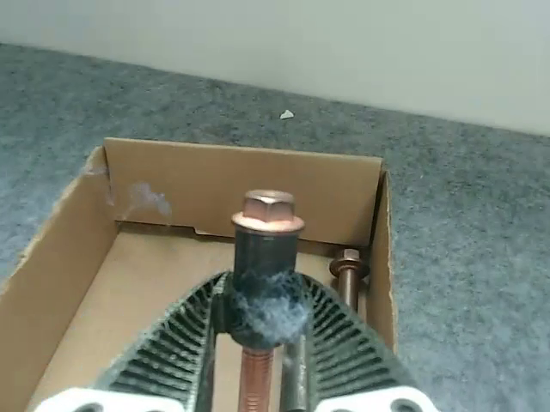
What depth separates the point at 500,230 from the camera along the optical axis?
0.23 m

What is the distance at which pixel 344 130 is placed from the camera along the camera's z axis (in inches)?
11.60

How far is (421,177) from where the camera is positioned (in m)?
0.26

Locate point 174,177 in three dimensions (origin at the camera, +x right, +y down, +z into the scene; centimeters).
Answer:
(-5.9, -1.6, 20.8)

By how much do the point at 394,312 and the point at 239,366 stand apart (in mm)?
79

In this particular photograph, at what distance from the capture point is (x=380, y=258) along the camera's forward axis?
0.588 ft

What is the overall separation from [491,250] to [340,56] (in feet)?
0.58

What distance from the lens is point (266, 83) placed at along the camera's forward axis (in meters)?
0.34

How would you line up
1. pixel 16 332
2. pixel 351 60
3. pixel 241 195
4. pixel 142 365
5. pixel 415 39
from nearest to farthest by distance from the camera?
1. pixel 142 365
2. pixel 16 332
3. pixel 241 195
4. pixel 415 39
5. pixel 351 60

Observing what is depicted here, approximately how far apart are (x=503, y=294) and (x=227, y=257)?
0.15 meters

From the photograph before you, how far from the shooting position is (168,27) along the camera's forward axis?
332mm

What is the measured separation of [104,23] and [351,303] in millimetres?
332

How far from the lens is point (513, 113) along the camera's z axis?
283 millimetres

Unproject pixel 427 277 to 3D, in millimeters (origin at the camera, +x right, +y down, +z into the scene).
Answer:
(77, 38, 209)

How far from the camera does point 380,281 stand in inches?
6.79

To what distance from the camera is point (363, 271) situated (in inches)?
7.76

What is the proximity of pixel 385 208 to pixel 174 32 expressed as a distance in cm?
25.5

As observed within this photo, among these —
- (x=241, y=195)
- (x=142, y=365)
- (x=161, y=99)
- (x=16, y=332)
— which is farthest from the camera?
(x=161, y=99)

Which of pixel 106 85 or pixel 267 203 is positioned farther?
pixel 106 85

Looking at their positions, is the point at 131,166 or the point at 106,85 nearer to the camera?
the point at 131,166

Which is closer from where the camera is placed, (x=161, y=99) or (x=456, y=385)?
(x=456, y=385)

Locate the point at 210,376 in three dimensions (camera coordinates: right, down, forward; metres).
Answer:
(-0.017, 0.040, 0.091)

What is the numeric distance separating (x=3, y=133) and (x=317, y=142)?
24.8cm
